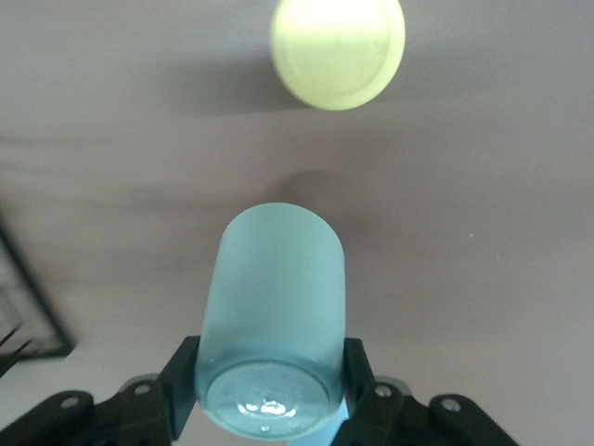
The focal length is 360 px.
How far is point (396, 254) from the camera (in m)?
0.288
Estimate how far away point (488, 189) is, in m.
0.260
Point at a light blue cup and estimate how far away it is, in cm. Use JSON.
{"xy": [269, 364], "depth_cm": 12.1}
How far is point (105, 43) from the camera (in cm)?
22.5
